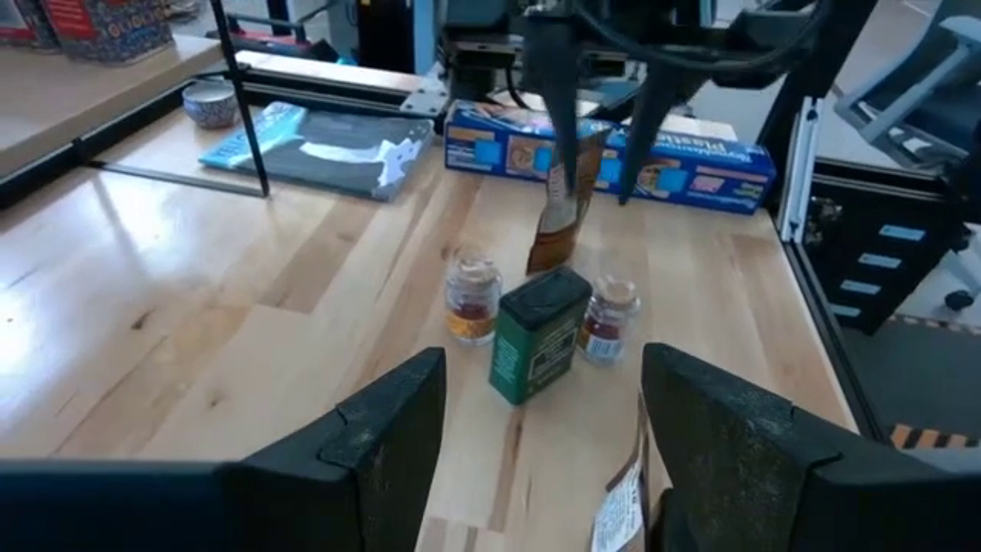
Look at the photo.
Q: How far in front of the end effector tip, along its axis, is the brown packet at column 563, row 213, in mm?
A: 304 millimeters
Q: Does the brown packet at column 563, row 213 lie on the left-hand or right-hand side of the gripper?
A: right
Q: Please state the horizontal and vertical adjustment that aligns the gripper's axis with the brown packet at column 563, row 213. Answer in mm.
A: 45 millimeters right, then 32 millimeters down
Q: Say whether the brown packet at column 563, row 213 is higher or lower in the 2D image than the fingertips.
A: higher
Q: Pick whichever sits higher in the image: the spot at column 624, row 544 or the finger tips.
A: the finger tips
